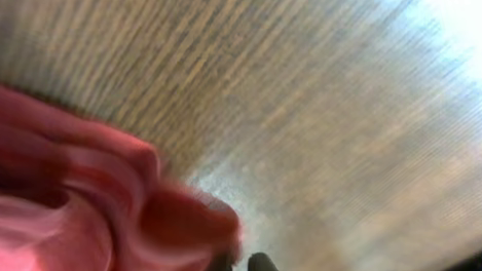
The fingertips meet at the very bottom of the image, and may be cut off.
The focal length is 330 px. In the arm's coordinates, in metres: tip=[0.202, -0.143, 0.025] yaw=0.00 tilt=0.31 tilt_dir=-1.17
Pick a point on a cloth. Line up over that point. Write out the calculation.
Cloth: at (68, 244)
Going straight down, the gripper lands at: (227, 178)
Error right in the picture: about -0.058 m
Error up in the picture: about -0.016 m
Picture right, in the arm's axes = (cos(yaw), sin(yaw)) = (cos(0.00), sin(0.00)) = (1.000, 0.000)
Picture up, in the arm's axes = (-sin(yaw), cos(yaw)) = (0.000, 1.000)
Move = error right * picture right + error up * picture up = -0.058 * (1.000, 0.000) + (-0.016) * (0.000, 1.000) = (-0.058, -0.016) m
New position = tip + move = (0.202, -0.143) + (-0.058, -0.016) = (0.144, -0.159) m
Length of the move = sqrt((-0.058)^2 + (-0.016)^2) = 0.060 m
Lined up before moving (within 0.02 m)? 0.060 >= 0.02, so no
